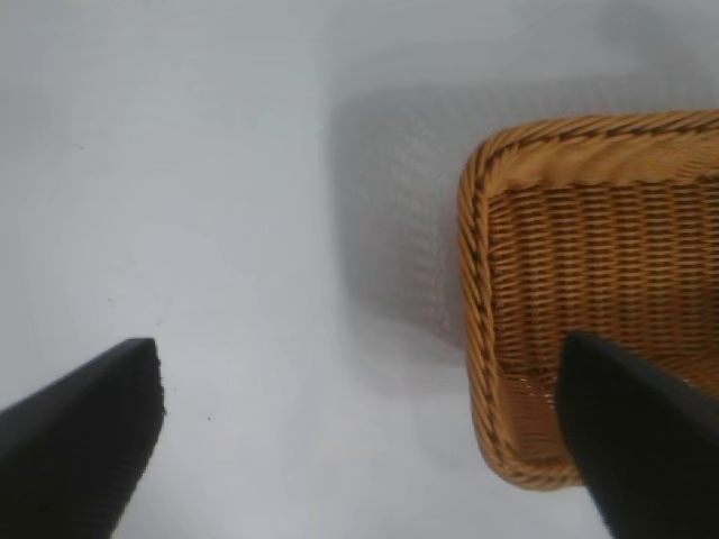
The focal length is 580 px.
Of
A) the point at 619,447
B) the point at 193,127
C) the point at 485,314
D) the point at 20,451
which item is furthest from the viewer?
the point at 193,127

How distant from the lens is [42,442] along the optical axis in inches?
3.19

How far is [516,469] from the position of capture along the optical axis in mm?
302

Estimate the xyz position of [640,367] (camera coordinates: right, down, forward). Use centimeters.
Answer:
(4.8, 2.0, 10.2)

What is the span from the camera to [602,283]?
1.215ft

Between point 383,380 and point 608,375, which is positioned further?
point 383,380

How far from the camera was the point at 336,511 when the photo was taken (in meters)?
0.39

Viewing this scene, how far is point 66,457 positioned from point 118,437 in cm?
1.6

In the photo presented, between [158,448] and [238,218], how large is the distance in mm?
154

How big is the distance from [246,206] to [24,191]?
12.7cm

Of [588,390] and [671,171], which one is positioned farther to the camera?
[671,171]

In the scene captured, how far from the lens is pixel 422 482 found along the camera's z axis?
1.284 ft

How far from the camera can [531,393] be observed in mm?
370

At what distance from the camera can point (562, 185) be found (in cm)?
36.0

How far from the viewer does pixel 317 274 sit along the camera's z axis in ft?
1.20

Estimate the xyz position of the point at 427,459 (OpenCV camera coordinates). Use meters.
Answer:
(0.041, 0.138, 0.390)

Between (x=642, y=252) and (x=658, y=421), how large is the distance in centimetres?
31.2

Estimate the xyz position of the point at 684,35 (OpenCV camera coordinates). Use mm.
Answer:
(203, -140, 373)

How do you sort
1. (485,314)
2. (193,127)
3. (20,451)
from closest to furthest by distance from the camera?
1. (20,451)
2. (485,314)
3. (193,127)

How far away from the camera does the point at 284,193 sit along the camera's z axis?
1.175ft

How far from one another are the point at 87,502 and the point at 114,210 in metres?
0.28

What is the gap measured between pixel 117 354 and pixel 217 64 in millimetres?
273
